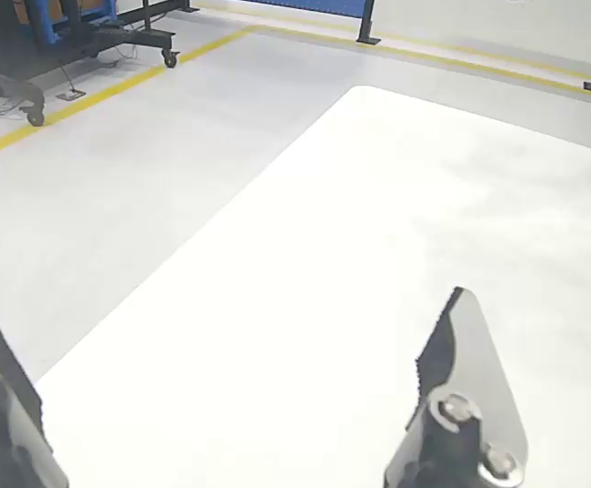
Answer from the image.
Work out how far point (12, 31) is from the camera's viewpoint. (in m) Round it. Just the number.
Answer:
1.9
distance camera point (443, 18)
(in m) Round it. Just the number.
Answer:
3.0
Report the depth value at point (222, 320). (in m) Round it. Just the number.
Answer:
0.4
How far does the camera sit from point (535, 33)? (in m) Round it. Just the number.
Answer:
2.8
which is nearer, point (542, 429) or point (141, 238)
Answer:
point (542, 429)
Find the real distance, not the image one, between point (12, 31) and point (135, 476). (in m) Round it. Just the number.
Answer:
2.4
Point (135, 476) is less than 0.1 m from camera, true? Answer yes or no.
Answer:
no
